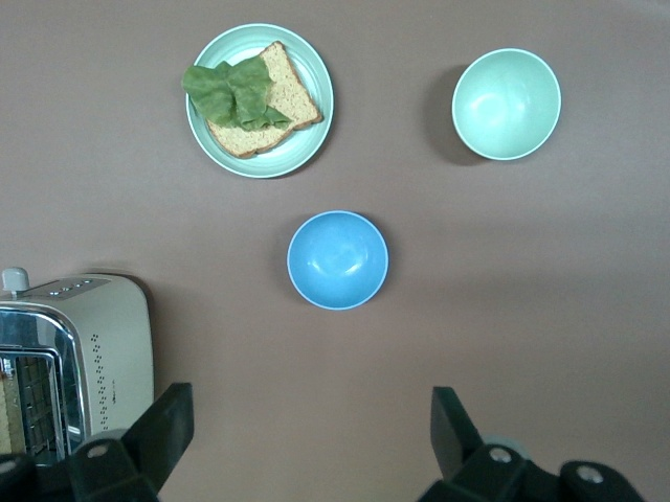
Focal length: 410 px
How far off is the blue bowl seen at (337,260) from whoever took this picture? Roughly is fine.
0.58 metres
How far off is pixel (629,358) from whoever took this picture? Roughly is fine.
0.60 metres
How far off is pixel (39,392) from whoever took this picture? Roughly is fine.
0.48 metres
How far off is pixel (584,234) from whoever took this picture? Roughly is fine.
0.58 metres
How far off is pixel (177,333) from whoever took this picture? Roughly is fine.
0.62 metres
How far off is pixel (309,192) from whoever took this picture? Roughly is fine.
0.58 metres
